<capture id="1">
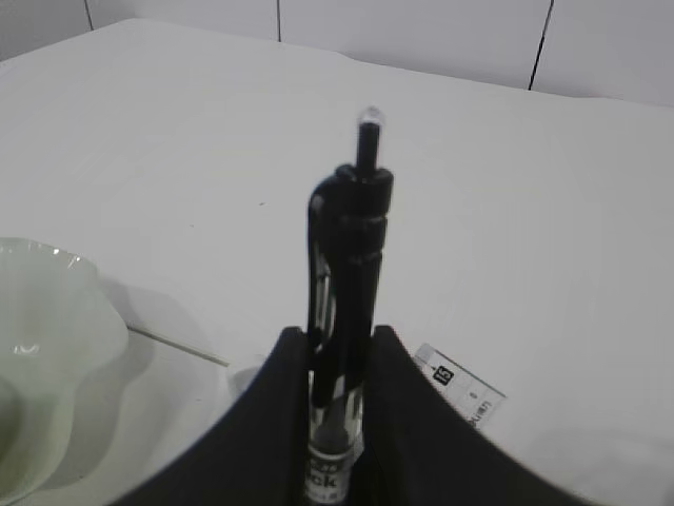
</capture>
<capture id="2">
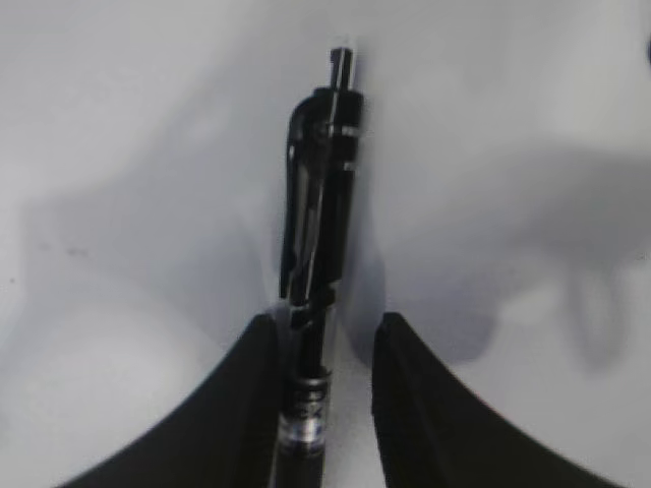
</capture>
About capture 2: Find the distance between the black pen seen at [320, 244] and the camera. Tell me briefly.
11.2cm.
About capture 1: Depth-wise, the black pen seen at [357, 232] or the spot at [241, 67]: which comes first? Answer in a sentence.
The closer one is the black pen seen at [357, 232].
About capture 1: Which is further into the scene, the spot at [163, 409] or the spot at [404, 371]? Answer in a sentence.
That's the spot at [163, 409].
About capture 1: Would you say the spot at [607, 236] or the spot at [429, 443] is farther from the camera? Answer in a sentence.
The spot at [607, 236] is further.
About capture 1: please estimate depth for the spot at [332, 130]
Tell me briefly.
Around 59.7cm.
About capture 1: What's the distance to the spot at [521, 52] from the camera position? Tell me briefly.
Somewhere near 70.4cm.
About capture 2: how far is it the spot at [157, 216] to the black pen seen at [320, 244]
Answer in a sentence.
It's about 3.9cm.
